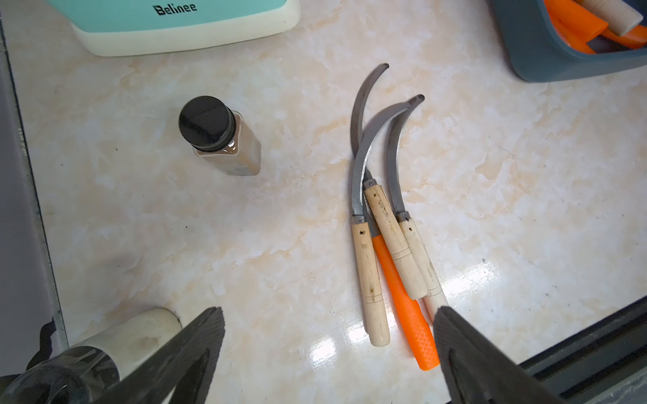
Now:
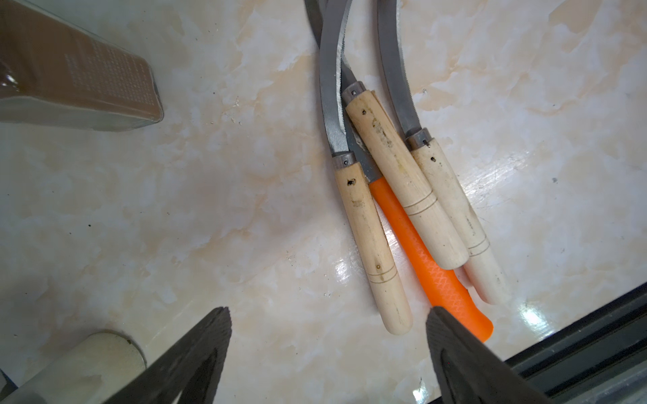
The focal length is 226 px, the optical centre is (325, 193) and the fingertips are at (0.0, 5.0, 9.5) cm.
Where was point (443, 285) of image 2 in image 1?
[412, 315]
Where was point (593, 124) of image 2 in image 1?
[503, 231]
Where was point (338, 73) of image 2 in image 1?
[363, 172]
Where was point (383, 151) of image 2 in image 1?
[383, 218]
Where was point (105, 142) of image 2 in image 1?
[218, 179]
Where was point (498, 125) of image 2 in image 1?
[449, 219]
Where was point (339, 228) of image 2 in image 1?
[348, 263]
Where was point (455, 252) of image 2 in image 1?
[419, 286]
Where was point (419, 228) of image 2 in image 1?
[399, 268]
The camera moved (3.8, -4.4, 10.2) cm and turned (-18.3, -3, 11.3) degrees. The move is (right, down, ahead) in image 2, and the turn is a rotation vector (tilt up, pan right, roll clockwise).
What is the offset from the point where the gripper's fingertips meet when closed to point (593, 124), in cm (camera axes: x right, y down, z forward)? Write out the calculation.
In image 1: (503, 231)
Lens distortion: small
With the camera's turn undone = (503, 231) rotated by (18.3, 3, -11.3) degrees = (524, 119)
Parallax in x = 524 - 593 = -69 px
Pixels from centre = 524 - 325 = 199 px
Depth = (focal length × move right - pixels from centre × move ahead) / parallax = (226 × 3.8 - 199 × 10.2) / (-69) = (858.8 - 2029.8) / (-69) = -1171 / (-69) = 17.0 cm
Right of the camera ≈ 20.2 cm
Down from the camera ≈ -4.8 cm
Offset = (right, down, depth) - fingertips = (20.2, -4.8, 17.0) - (0.0, 5.0, 9.5) = (20.2, -9.8, 7.5) cm
Between the fingers? no
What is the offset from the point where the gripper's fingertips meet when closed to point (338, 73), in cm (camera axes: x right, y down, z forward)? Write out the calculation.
In image 1: (363, 172)
Lens distortion: small
With the camera's turn undone = (363, 172) rotated by (18.3, 3, -11.3) degrees = (366, 85)
Parallax in x = 366 - 338 = 28 px
Pixels from centre = 366 - 325 = 41 px
Depth = (focal length × move right - pixels from centre × move ahead) / parallax = (226 × 3.8 - 41 × 10.2) / 28 = (858.8 - 418.2) / 28 = 440.6 / 28 = 15.7 cm
Right of the camera ≈ 0.9 cm
Down from the camera ≈ -7.8 cm
Offset = (right, down, depth) - fingertips = (0.9, -7.8, 15.7) - (0.0, 5.0, 9.5) = (0.9, -12.8, 6.2) cm
Between the fingers? no
